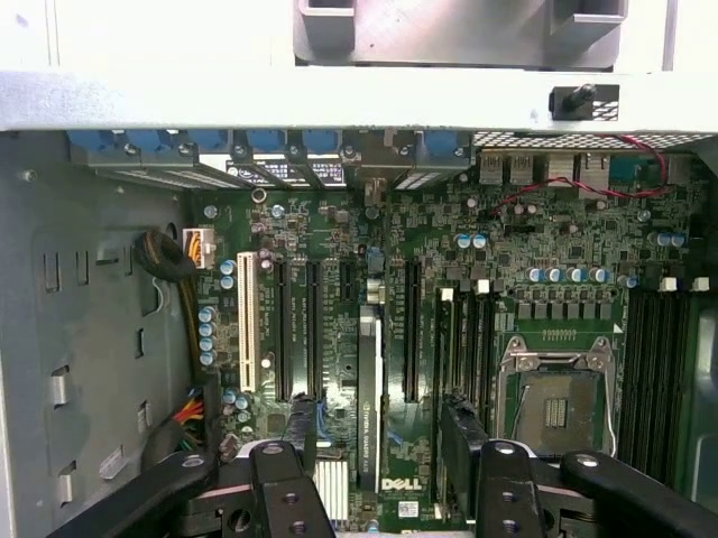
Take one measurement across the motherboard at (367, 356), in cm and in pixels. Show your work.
Physical size ≈ 27.4 cm
Edge pixels: (207, 370), (631, 335)
Size in the image = √((631 − 207)² + (370 − 335)²) = 425 px
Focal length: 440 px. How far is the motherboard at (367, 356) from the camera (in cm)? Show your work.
Depth = focal length × physical size / size in the image = 440 × 27.4 / 425 = 28.4 cm
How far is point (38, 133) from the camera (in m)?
0.148
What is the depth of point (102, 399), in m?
0.190
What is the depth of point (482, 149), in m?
0.238
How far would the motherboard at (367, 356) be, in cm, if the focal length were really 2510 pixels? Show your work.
Depth = focal length × physical size / size in the image = 2510 × 27.4 / 425 = 161.8 cm
